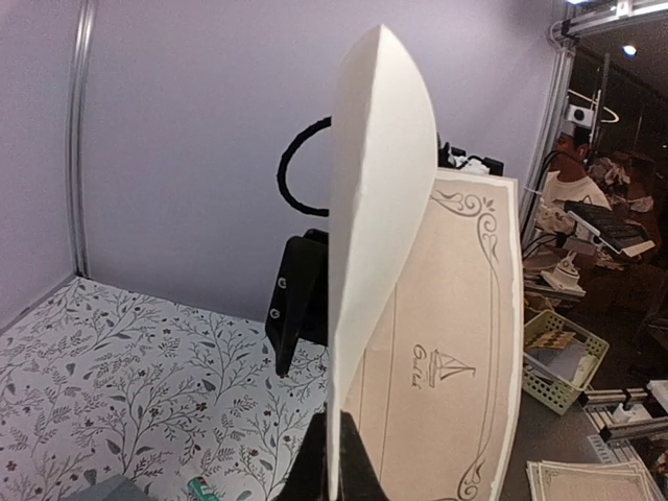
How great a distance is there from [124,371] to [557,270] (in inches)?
55.71

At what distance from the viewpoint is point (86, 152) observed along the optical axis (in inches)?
26.92

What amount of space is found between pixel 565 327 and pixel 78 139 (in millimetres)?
1298

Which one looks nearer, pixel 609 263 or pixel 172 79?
pixel 172 79

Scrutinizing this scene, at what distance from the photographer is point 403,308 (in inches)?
5.82

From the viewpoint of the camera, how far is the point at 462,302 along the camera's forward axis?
149mm

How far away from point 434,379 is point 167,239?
74.2 cm

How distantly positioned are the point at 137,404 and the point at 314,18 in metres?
0.736

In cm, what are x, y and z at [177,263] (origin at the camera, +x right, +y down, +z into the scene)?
(-35.2, 4.0, 77.0)

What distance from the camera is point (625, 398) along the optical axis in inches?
23.23

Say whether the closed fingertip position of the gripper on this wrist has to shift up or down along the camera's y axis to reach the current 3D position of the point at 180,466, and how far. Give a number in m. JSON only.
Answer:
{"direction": "down", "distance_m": 0.241}

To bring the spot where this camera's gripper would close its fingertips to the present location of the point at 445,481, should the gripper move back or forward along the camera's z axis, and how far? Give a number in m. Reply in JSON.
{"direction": "forward", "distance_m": 0.029}

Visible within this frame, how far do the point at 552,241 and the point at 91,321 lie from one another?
100.0cm

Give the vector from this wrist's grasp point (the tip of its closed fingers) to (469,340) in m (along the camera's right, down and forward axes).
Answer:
(0.060, -0.011, 0.050)

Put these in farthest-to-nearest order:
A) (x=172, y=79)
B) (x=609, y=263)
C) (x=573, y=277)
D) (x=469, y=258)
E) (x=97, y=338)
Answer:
(x=609, y=263)
(x=573, y=277)
(x=172, y=79)
(x=97, y=338)
(x=469, y=258)

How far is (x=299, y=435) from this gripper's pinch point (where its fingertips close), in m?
0.455

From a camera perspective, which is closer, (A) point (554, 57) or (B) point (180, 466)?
(B) point (180, 466)

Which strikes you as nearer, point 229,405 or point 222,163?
point 229,405

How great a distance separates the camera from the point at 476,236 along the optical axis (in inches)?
6.18

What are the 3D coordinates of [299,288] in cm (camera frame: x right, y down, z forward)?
(-1.6, 2.1, 17.4)

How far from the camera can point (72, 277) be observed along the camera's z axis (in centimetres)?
73.6

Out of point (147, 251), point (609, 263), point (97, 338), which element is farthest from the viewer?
point (609, 263)

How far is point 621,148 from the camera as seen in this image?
305.3cm

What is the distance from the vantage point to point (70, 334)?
21.49 inches

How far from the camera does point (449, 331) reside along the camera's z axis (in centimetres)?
14.5

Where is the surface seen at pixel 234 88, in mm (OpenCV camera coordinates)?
(-188, -308, 632)

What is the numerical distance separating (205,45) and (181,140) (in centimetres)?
20.2
